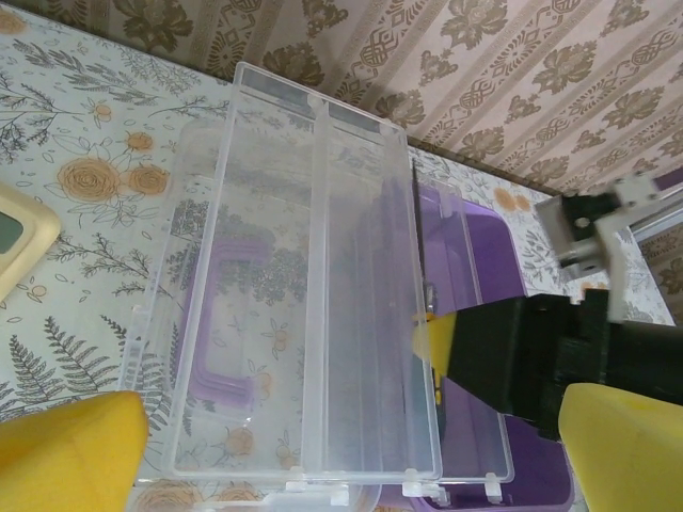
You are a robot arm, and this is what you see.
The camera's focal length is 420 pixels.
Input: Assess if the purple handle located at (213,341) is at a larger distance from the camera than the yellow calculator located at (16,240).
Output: Yes
